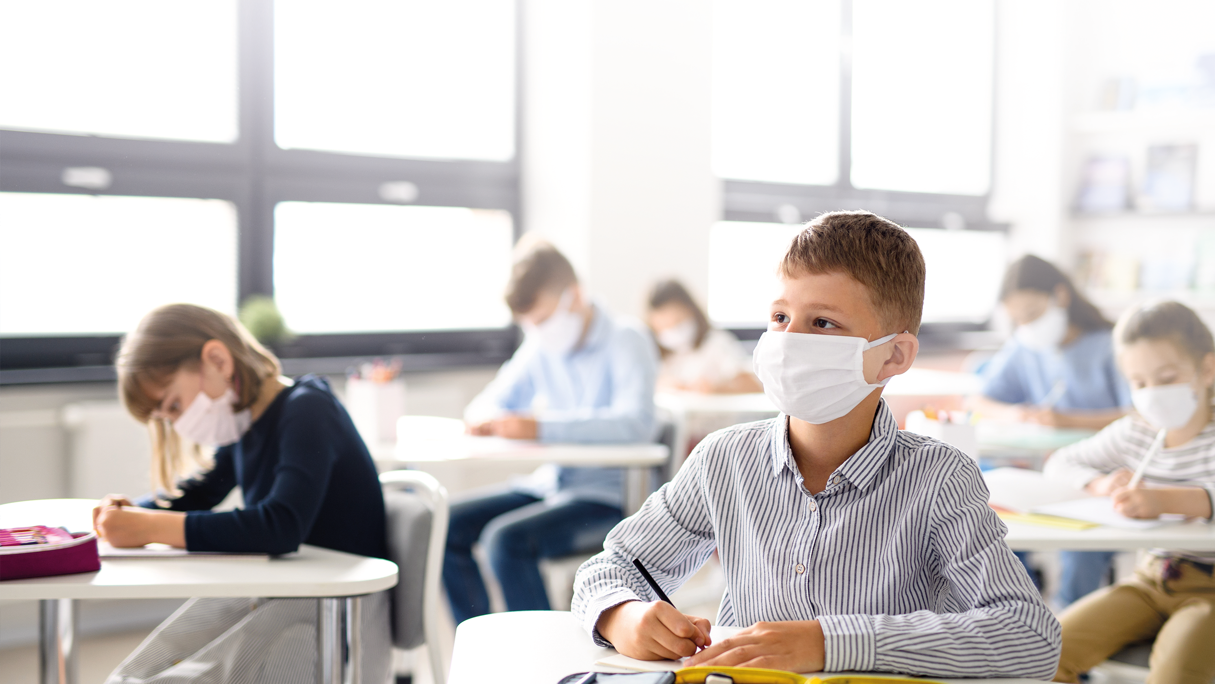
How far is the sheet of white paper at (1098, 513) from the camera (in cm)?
193.1
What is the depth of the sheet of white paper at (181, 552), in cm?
167.0
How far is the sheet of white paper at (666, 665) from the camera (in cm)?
108.0
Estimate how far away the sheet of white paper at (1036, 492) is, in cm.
208.0
